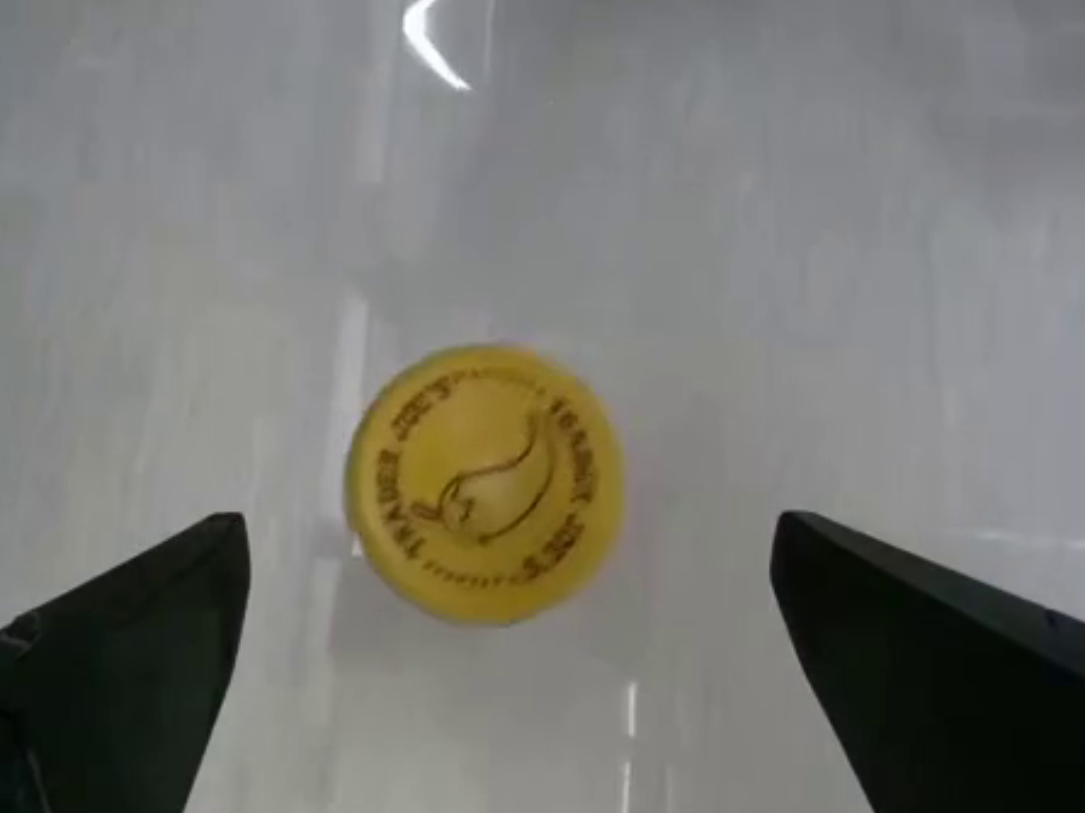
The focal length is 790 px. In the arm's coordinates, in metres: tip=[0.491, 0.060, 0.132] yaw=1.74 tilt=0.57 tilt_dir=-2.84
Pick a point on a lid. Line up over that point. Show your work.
Lid: at (481, 484)
Where the gripper would land: (530, 559)
Error right in the image: about -0.008 m
Error up in the image: about 0.013 m
Image right, in the arm's axes = (cos(yaw), sin(yaw)) = (cos(1.74), sin(1.74)) = (-0.168, 0.986)
Image up, in the arm's axes = (-sin(yaw), cos(yaw)) = (-0.986, -0.168)
Move = error right * image right + error up * image up = -0.008 * (-0.168, 0.986) + 0.013 * (-0.986, -0.168) = (-0.011, -0.010) m
Goal = tip + move = (0.491, 0.060) + (-0.011, -0.010) = (0.480, 0.050) m
Length of the move = sqrt((-0.011)^2 + (-0.010)^2) = 0.015 m
Already lined up (within 0.02 m)? 0.015 < 0.02, so yes
